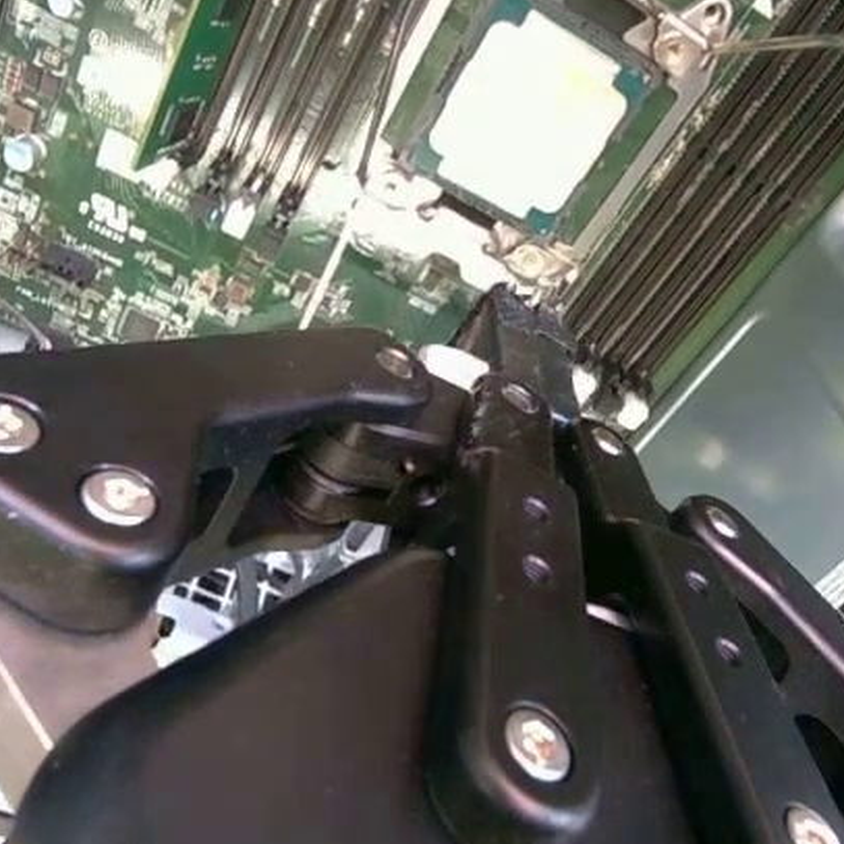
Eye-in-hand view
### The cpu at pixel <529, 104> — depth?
approximately 21.9 cm

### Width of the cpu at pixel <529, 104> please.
approximately 4.3 cm

